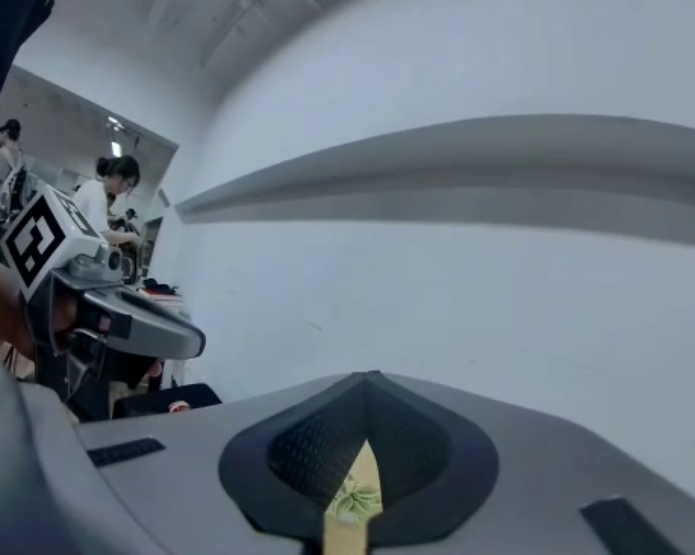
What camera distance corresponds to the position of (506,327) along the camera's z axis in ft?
1.30

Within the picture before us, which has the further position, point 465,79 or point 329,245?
point 329,245

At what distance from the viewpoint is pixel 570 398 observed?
0.964ft

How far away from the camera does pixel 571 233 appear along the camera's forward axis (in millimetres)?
336

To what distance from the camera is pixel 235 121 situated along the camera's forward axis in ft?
4.31

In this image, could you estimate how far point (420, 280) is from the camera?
0.53 meters

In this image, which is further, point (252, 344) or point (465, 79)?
point (252, 344)

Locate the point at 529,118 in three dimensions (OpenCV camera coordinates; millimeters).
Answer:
(317, -281, 278)

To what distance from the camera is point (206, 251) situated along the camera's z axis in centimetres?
144.3

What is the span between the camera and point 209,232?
58.54 inches

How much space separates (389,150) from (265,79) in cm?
140.5

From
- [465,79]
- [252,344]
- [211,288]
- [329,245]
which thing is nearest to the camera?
[465,79]

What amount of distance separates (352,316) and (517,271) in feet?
1.39

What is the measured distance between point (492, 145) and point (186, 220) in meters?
2.52

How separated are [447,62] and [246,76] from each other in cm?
230.4

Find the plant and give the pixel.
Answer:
[350,498]

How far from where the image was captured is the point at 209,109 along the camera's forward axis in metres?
2.05

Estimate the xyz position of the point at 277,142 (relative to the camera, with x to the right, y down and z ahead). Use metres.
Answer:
(-0.275, -0.504, 0.783)
